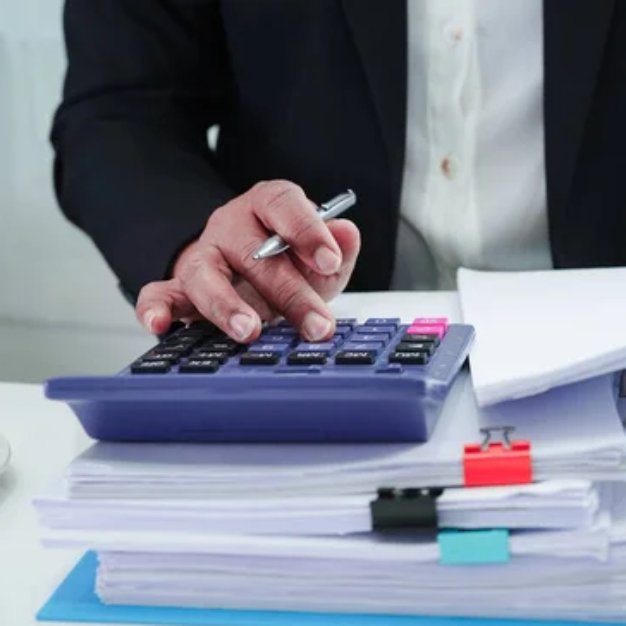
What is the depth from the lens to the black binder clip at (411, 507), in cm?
46.5
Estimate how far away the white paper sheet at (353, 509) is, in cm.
47.7
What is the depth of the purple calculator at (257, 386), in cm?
49.8
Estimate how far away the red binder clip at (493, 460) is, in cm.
46.4
